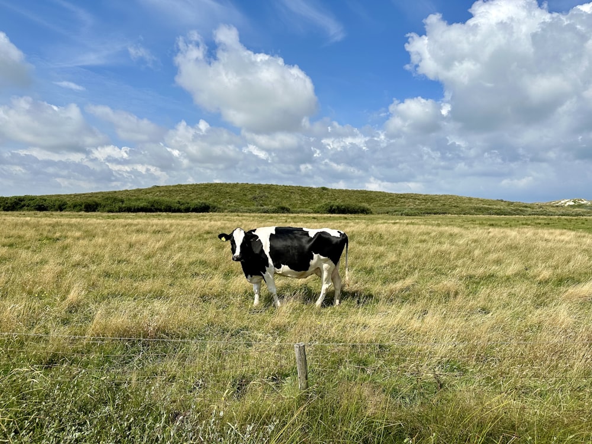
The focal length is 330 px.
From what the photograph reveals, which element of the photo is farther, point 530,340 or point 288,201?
point 288,201

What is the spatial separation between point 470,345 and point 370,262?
7079 millimetres

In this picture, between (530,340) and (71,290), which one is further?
(71,290)

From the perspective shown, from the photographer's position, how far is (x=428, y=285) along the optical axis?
8555 millimetres

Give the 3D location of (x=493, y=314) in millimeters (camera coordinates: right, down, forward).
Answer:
(3625, 1701, 6051)

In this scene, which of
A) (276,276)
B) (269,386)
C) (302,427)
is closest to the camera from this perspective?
(302,427)

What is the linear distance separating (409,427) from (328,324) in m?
2.69

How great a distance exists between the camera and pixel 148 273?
949 centimetres

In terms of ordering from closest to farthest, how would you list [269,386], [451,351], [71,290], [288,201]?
[269,386] < [451,351] < [71,290] < [288,201]

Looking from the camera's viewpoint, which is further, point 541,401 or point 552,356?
point 552,356

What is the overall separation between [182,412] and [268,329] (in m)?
2.57

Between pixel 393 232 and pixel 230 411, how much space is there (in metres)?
17.7

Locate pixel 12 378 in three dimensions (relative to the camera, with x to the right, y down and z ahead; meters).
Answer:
(-2.62, 1.45, 3.05)

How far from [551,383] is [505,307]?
3437 mm

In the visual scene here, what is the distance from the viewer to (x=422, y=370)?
391cm

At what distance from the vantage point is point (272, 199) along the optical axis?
7481 cm

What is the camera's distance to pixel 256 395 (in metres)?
3.25

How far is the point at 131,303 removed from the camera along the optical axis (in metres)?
6.23

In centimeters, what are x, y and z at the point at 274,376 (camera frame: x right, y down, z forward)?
(-25, 182, 387)

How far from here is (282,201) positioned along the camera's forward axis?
74312 millimetres

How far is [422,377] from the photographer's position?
383 centimetres

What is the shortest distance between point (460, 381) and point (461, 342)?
106 cm

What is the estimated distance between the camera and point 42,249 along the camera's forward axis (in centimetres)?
1272
